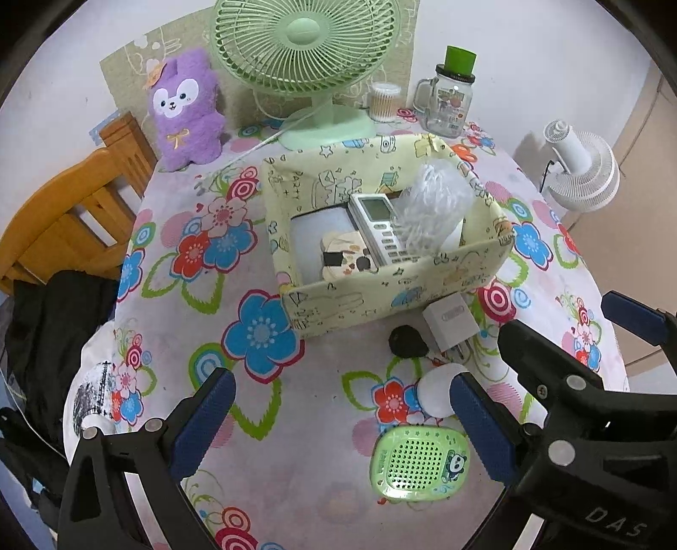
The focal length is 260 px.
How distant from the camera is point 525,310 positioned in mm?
252

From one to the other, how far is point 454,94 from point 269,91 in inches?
12.11

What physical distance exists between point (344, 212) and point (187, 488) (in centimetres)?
35.9

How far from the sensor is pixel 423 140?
0.253 m

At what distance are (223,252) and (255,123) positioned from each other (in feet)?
1.088

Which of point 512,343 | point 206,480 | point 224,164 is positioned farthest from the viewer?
point 224,164

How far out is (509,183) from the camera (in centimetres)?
36.8

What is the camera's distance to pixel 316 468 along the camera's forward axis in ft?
0.600

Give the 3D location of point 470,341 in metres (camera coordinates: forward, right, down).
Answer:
(0.239, 0.137, 0.066)

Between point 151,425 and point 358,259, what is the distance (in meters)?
0.229

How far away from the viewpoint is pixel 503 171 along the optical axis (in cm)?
38.6

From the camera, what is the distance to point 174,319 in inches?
9.96

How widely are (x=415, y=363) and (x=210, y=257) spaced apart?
26.1 centimetres

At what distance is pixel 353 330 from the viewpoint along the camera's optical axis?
0.247m

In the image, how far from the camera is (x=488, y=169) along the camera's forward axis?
0.384 meters

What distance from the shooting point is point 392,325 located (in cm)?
24.9

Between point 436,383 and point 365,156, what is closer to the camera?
point 436,383

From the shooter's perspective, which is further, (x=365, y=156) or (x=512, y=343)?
(x=365, y=156)

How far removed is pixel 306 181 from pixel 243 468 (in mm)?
290

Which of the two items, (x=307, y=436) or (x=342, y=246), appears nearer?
(x=307, y=436)

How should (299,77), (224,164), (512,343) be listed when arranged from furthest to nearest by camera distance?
(224,164)
(299,77)
(512,343)

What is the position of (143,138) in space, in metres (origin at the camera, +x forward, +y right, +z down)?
(0.367, -0.396, -0.288)

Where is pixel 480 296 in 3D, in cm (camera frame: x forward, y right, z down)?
(26.4, 16.1, 2.2)
